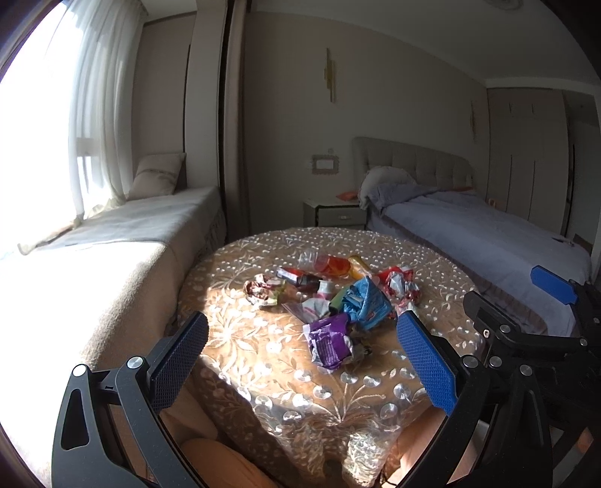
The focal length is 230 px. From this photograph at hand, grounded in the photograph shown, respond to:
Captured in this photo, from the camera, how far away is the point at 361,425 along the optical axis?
0.804 ft

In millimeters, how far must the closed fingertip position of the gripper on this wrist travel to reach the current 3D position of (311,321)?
261

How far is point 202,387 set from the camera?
30.0 centimetres

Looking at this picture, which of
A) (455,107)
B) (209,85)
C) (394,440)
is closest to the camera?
(394,440)

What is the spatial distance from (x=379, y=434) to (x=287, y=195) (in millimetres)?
2046

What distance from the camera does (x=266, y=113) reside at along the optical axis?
70.09 inches

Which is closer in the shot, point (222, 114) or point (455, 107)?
point (222, 114)

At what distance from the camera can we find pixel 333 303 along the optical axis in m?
0.409

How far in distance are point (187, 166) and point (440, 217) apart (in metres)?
1.776

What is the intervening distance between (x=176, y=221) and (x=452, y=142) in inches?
126.40

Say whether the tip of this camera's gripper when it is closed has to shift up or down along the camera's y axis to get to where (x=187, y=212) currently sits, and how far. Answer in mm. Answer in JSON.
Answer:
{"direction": "up", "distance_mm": 169}

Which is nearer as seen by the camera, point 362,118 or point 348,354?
point 348,354

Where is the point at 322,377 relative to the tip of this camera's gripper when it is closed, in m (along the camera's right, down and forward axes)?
(0.028, 0.138, 0.151)

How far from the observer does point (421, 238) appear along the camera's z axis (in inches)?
52.90

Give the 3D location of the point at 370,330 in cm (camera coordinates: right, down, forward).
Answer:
(11.9, 13.6, 37.2)

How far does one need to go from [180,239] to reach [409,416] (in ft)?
2.017

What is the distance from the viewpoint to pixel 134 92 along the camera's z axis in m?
1.105

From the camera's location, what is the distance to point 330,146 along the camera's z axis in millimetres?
2038

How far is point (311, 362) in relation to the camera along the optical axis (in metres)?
0.310

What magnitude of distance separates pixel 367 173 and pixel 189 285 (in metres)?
1.838

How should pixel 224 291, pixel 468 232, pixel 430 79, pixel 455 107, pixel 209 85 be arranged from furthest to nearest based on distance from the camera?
pixel 455 107 → pixel 430 79 → pixel 209 85 → pixel 468 232 → pixel 224 291

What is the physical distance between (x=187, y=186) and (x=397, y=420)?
5.693 ft

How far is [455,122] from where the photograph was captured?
222.5cm

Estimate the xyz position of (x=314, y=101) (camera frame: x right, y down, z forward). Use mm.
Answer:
(119, -1397, 1834)

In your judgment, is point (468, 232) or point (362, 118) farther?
point (362, 118)

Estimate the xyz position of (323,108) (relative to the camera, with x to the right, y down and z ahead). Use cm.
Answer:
(20.9, -134.5, 188.1)

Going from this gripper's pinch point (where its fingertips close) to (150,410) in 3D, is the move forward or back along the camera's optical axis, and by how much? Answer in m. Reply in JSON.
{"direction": "back", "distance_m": 0.085}
